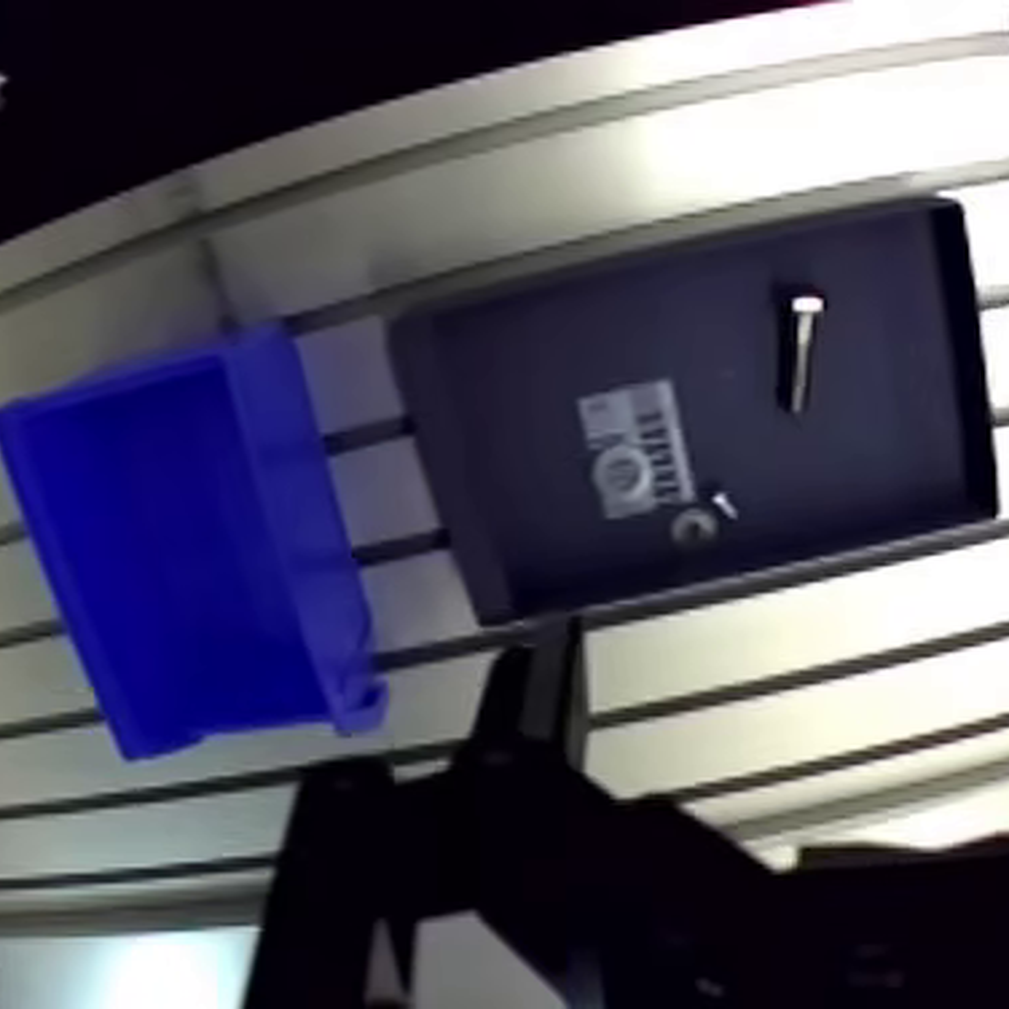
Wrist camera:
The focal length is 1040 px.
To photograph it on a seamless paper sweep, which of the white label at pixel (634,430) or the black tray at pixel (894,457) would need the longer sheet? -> the black tray
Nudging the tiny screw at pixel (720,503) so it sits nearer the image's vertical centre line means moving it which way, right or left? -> left
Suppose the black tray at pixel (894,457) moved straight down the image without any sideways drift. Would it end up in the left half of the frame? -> no
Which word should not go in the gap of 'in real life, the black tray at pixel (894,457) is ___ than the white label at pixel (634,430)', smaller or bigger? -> smaller
